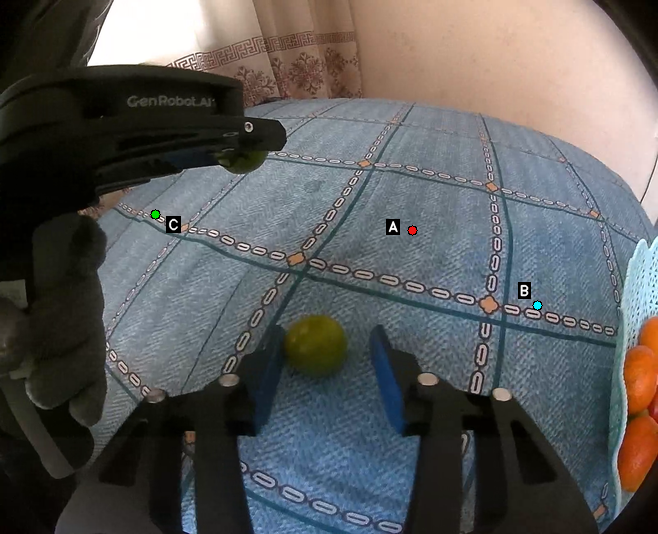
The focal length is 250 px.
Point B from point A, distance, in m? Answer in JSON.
{"answer_m": 0.102}
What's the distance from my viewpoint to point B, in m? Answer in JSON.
{"answer_m": 0.114}
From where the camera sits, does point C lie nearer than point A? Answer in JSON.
{"answer": false}
